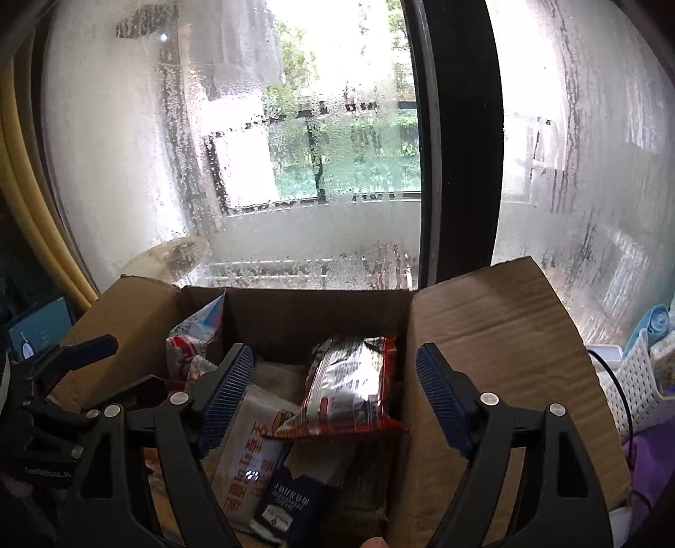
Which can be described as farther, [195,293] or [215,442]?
[195,293]

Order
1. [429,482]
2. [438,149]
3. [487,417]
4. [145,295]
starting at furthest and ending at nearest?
[145,295] → [438,149] → [429,482] → [487,417]

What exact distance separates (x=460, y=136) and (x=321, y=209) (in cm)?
18.7

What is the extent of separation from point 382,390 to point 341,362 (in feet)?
0.157

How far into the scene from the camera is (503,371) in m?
0.120

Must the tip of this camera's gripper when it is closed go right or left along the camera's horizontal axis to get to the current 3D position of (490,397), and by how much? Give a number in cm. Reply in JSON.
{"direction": "right", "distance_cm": 5.2}

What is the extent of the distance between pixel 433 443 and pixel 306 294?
182 millimetres

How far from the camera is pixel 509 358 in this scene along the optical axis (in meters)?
0.124

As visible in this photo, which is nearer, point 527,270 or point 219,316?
point 527,270

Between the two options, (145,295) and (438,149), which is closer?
(438,149)

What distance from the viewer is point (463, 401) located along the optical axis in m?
0.071

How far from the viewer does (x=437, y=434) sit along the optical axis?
114mm

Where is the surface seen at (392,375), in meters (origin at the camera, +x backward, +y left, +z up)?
(-0.187, -0.045, -0.077)

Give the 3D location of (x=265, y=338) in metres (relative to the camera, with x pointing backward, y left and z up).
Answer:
(-0.295, 0.081, -0.075)

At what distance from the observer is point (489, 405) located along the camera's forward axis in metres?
0.065

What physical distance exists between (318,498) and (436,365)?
0.131 meters

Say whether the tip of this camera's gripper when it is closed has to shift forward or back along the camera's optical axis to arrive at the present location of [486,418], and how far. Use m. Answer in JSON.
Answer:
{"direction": "back", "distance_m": 0.068}

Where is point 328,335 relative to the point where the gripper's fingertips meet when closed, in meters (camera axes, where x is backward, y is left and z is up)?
(-0.147, 0.007, -0.028)

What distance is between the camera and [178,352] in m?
0.203

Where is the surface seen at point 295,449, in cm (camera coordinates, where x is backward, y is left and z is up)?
(-16.8, 2.9, -13.5)

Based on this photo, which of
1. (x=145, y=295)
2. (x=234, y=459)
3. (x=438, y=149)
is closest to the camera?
(x=234, y=459)

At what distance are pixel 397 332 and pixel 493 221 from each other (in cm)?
14.9

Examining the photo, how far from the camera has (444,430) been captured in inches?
3.01

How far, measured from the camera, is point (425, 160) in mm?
233

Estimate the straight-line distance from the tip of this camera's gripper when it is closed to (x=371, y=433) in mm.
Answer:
67

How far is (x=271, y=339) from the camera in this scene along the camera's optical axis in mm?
292

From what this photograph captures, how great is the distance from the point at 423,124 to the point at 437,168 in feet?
0.167
